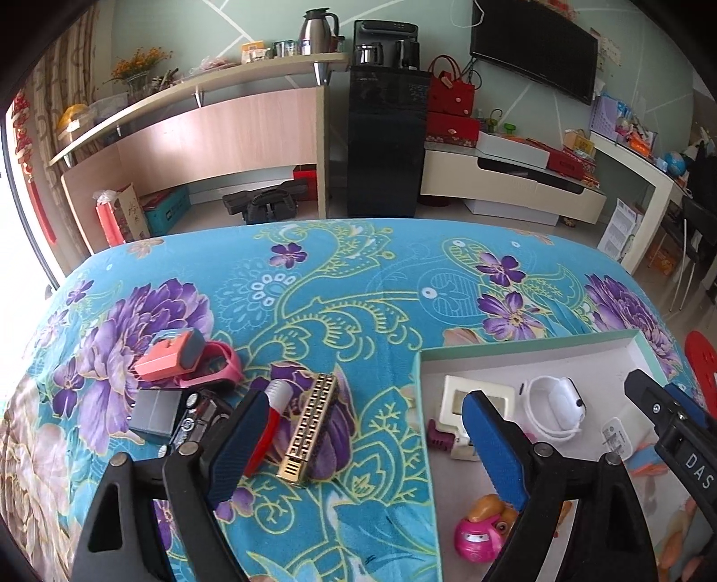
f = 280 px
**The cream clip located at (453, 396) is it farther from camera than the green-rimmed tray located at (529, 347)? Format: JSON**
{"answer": false}

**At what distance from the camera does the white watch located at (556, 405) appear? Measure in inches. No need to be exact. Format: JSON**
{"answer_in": 7}

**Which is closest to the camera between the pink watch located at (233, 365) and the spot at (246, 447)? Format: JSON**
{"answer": "spot at (246, 447)"}

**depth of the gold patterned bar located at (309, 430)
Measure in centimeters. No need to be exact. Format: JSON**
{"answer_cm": 16}

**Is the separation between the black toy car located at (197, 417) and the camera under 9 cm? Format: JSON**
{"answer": false}

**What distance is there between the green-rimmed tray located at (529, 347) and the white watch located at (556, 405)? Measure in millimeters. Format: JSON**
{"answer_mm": 54}

